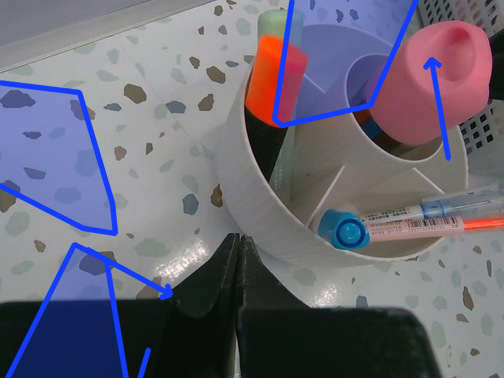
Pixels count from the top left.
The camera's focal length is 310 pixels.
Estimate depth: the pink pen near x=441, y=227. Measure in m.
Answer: around 0.164m
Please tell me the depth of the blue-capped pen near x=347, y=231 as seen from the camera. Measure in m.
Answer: around 0.139m
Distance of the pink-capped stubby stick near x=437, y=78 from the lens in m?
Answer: around 0.119m
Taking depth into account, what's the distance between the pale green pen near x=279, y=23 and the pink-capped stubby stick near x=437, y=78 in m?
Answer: around 0.069m
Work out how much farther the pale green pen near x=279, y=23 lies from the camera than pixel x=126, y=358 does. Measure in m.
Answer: around 0.105m
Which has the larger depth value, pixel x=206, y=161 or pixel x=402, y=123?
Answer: pixel x=206, y=161
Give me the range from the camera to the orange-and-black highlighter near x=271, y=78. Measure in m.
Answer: around 0.130m
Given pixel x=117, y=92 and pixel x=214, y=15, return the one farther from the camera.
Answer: pixel x=214, y=15
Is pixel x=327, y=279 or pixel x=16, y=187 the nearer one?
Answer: pixel x=16, y=187
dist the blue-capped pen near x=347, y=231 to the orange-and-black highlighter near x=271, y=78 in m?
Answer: around 0.075m
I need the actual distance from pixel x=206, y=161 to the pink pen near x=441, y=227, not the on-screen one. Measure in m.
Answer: around 0.164m
